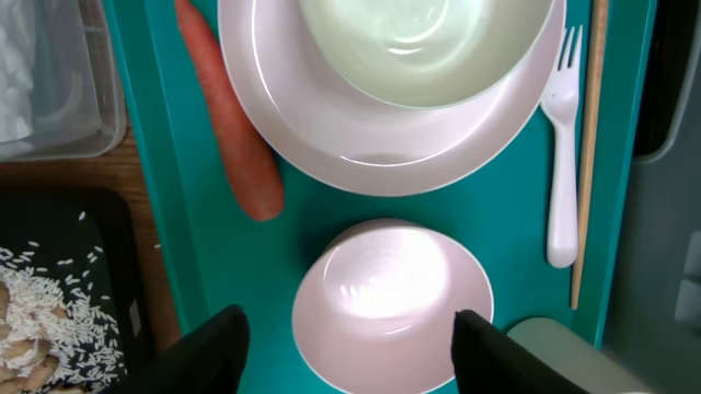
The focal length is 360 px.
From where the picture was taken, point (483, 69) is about 7.5 inches away.
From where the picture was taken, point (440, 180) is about 8.4 inches away.
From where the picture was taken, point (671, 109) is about 8.0 inches away.
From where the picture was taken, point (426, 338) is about 9.8 inches away.
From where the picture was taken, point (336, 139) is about 8.6 inches away.
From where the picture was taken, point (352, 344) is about 9.8 inches away.
